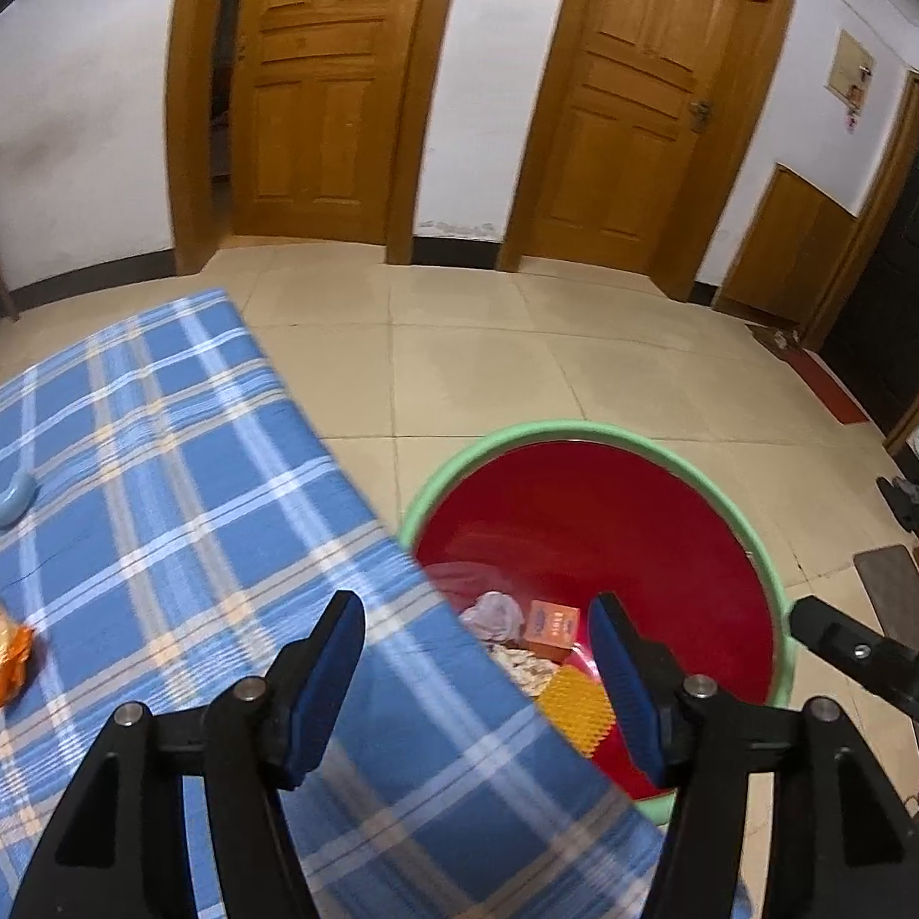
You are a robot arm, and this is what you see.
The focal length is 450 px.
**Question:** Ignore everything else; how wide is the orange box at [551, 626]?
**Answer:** Roughly 2.1 inches.

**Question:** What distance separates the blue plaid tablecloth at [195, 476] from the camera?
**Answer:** Roughly 7.8 inches.

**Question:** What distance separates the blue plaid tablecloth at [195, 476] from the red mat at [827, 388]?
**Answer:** Roughly 100.8 inches.

